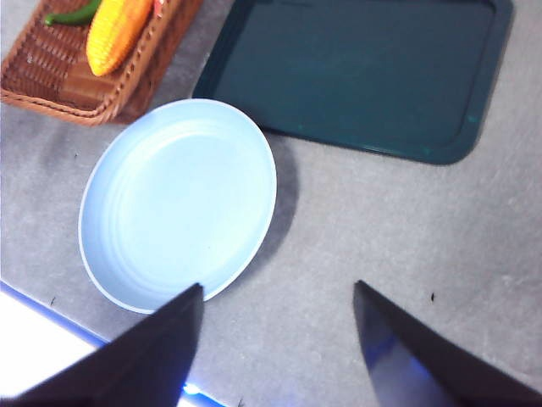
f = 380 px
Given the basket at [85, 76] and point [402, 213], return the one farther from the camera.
basket at [85, 76]
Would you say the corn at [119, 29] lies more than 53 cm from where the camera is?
no
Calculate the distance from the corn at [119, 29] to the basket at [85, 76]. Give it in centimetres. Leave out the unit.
8.5
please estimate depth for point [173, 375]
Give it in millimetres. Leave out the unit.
95
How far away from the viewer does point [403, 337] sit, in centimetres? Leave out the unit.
8.5
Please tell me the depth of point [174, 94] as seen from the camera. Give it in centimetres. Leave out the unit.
40.9
